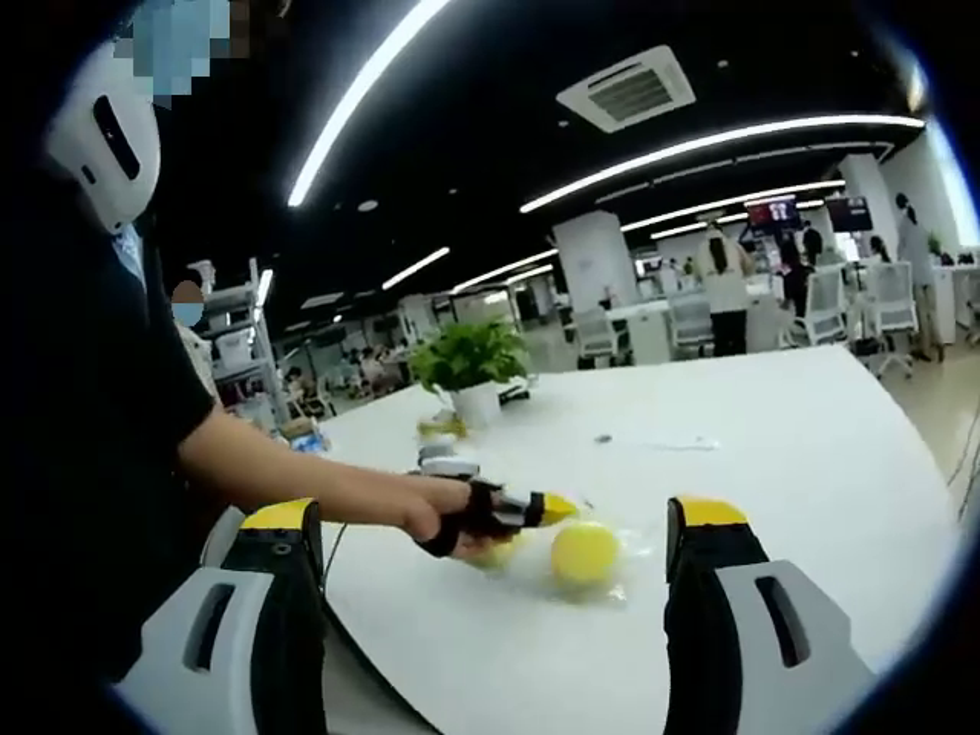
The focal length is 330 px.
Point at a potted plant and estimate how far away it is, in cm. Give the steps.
Pixel: (467, 359)
Edge pixels: (449, 391), (508, 324)
Apparent size = √((508 − 449)² + (391 − 324)²) = 89 px
True size ≈ 26.9 cm
Distance from the camera = focal length × true size / apparent size = 330 × 26.9 / 89 = 99.7 cm
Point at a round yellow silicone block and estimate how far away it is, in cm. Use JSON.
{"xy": [587, 547], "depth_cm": 30.6}
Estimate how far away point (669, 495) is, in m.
0.40
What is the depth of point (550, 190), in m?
3.87
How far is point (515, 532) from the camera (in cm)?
33.4
